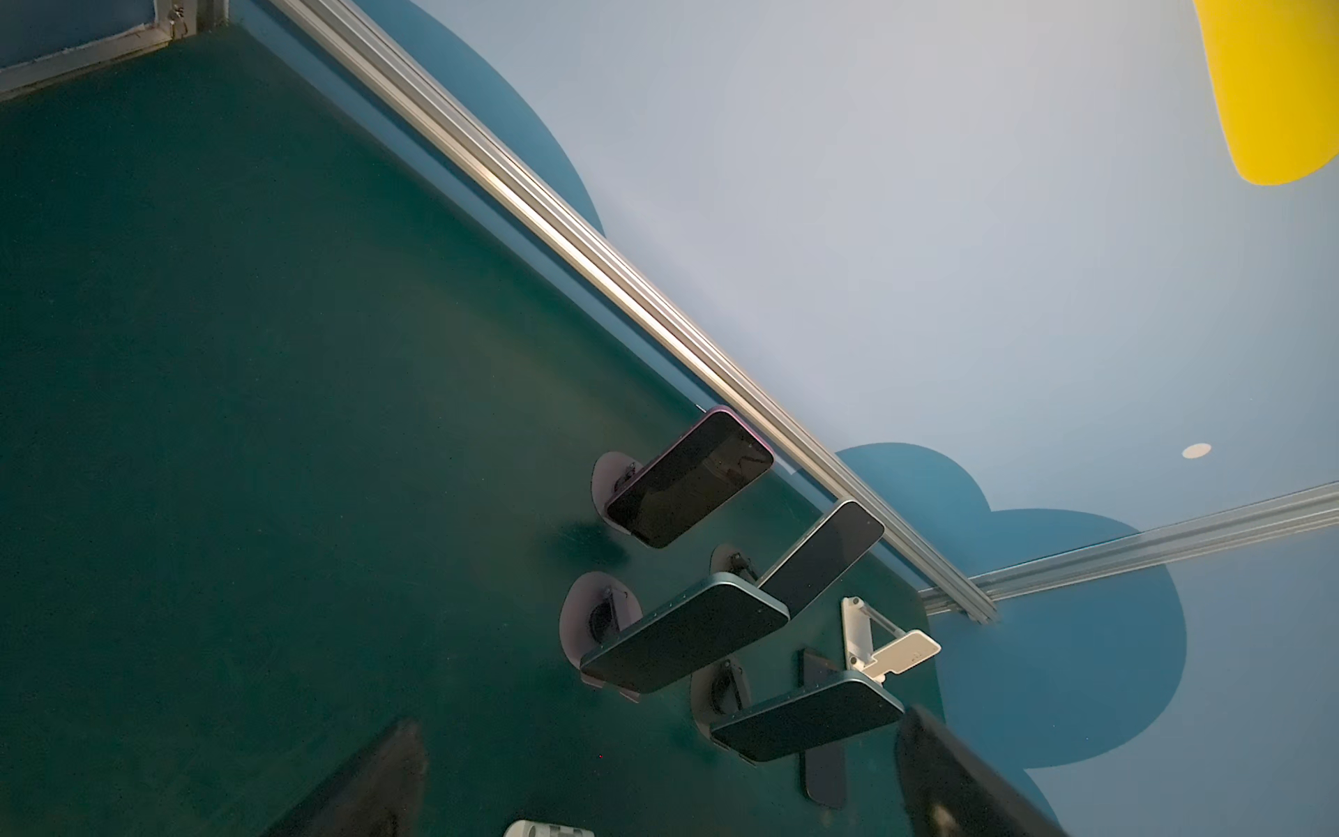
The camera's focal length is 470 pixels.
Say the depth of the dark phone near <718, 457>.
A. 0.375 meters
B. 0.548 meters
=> A. 0.375 meters
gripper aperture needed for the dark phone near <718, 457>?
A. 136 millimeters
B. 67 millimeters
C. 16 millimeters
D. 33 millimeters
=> B. 67 millimeters
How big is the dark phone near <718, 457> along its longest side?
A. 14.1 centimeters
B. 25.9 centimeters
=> A. 14.1 centimeters
